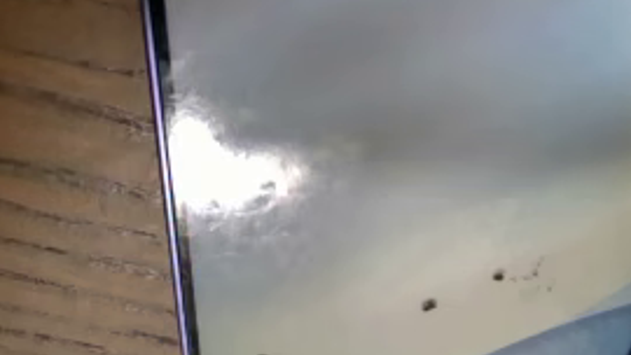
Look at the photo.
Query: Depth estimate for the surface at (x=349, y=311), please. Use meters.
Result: approximately 0.103 meters
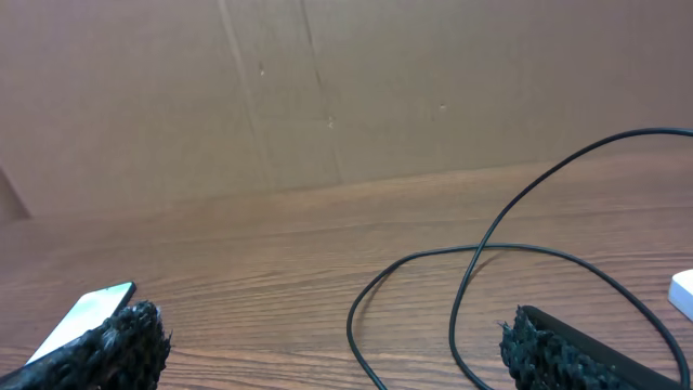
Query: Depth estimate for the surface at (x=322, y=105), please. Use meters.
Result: approximately 0.605 meters
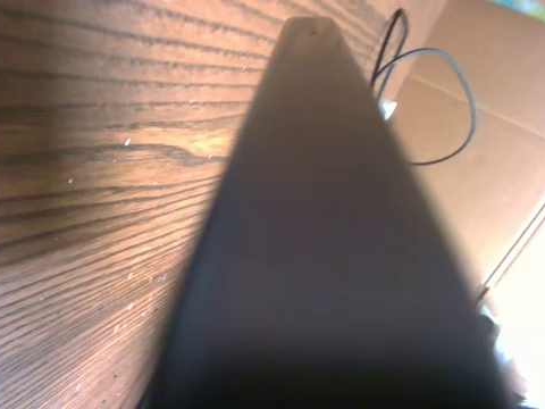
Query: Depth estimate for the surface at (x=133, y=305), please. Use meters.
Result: approximately 0.164 meters
